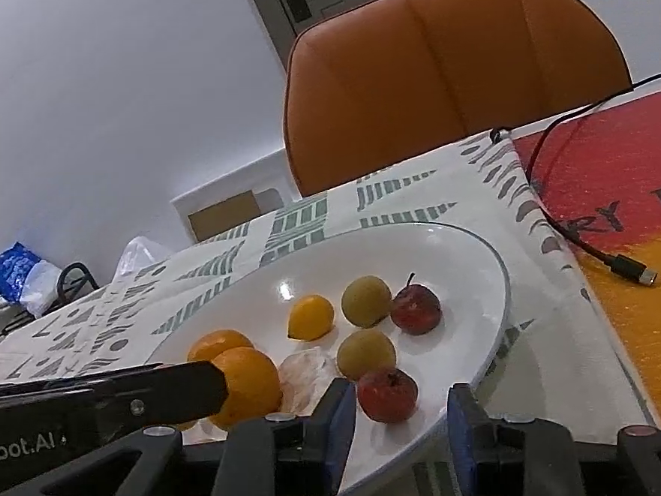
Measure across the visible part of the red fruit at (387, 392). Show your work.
Physical size ~ 2.3 cm
Edge pixels: (384, 369), (391, 424)
Size in the image = sqrt((391 - 384)**2 + (424 - 369)**2) = 55 px
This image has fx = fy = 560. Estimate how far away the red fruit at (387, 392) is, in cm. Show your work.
Depth = focal length * physical size / size in the image = 560 * 2.3 / 55 = 23.4 cm
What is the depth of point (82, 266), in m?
1.813
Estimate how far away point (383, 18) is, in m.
0.751
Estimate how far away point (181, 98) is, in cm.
163.1
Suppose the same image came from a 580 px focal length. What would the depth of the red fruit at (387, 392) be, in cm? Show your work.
Depth = focal length * physical size / size in the image = 580 * 2.3 / 55 = 24.3 cm
